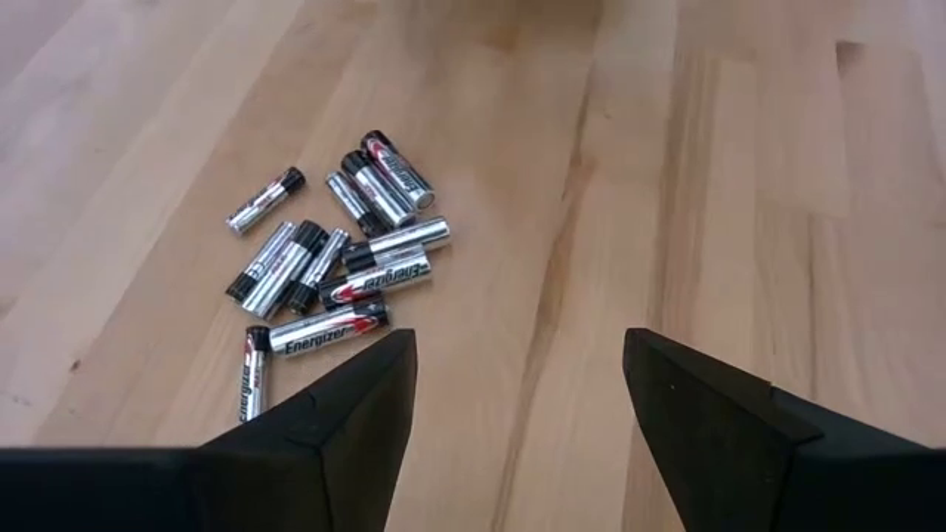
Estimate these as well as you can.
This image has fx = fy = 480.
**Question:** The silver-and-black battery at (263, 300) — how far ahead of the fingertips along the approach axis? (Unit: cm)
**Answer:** Along where the gripper points, the separation between its tips and the silver-and-black battery at (263, 300) is 9.6 cm.

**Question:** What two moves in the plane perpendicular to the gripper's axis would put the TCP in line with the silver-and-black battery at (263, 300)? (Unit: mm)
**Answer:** The in-plane displacement from the gripper axis to the silver-and-black battery at (263, 300) amounts to 104 mm left and 28 mm down.

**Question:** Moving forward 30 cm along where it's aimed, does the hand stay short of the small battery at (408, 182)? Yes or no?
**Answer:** No.

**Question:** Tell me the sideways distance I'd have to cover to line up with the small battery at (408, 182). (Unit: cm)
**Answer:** With respect to the gripper tips, the lateral displacement of the small battery at (408, 182) is 4.4 cm left.

